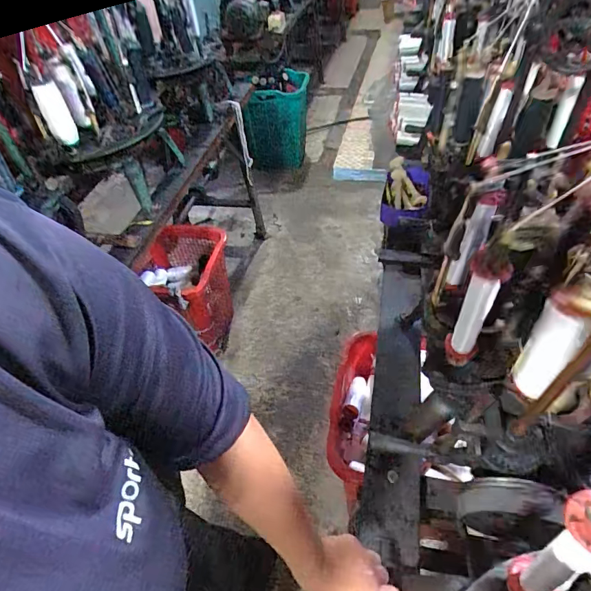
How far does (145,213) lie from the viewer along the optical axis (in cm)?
108.4

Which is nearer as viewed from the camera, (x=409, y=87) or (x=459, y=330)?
(x=459, y=330)

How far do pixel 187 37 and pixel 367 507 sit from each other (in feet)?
4.126

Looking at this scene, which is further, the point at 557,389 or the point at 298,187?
the point at 298,187

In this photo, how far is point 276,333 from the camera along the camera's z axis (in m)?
1.729

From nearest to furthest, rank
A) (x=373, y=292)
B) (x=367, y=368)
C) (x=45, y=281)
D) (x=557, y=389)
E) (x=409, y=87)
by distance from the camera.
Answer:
(x=45, y=281) → (x=557, y=389) → (x=367, y=368) → (x=409, y=87) → (x=373, y=292)

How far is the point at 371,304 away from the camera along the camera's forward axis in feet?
5.779

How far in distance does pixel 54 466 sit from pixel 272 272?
1.705 meters

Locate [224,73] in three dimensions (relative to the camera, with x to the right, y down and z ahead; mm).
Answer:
(-244, -763, 1446)

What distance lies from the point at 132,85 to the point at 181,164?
274mm

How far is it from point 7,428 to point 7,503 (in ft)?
0.108

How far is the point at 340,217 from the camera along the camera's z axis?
216.9 cm

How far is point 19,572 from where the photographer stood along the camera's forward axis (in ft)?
0.630

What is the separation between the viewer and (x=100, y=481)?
0.744ft

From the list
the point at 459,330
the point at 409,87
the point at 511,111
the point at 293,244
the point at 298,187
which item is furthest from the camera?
the point at 298,187

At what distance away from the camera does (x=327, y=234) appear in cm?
211.0

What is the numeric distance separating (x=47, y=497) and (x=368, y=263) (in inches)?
72.70

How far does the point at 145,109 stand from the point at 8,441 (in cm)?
100.7

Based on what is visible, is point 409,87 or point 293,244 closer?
point 409,87

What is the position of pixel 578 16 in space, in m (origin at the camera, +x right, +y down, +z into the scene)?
(0.388, -0.382, 0.576)

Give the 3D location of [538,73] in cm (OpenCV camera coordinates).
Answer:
(39.2, -35.9, 67.9)

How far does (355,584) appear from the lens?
1.651 ft

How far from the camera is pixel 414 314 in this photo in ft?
2.814
